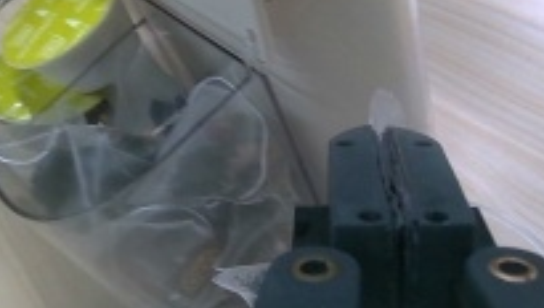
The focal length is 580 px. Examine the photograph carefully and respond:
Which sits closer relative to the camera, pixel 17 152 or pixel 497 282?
pixel 497 282

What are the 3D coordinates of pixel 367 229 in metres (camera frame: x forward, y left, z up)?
(0.080, -0.013, -0.011)

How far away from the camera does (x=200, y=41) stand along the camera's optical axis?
193 mm

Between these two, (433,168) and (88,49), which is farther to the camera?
(88,49)

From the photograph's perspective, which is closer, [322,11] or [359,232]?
[359,232]

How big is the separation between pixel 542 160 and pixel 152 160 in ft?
0.56

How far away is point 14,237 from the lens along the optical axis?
1.086ft

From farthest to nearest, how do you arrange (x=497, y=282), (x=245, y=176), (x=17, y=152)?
(x=17, y=152)
(x=245, y=176)
(x=497, y=282)

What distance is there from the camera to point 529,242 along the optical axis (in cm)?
22.6

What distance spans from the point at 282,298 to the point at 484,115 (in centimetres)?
23.8

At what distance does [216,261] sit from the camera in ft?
0.64

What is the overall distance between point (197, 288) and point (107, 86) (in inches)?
3.51

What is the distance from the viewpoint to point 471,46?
1.028 ft

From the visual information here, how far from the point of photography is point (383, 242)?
0.08 m

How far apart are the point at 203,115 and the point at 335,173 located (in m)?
0.09

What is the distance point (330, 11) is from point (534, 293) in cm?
11.6

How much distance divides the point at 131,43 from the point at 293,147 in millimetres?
85

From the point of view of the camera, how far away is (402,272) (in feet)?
0.27

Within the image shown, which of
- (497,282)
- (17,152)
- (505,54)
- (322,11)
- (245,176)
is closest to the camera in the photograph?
(497,282)

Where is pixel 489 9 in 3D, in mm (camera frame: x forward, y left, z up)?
(329, -129, 86)

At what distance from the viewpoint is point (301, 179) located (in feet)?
0.64

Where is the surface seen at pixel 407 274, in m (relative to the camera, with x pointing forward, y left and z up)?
(0.080, -0.019, -0.017)

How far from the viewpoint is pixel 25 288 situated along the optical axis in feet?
0.99
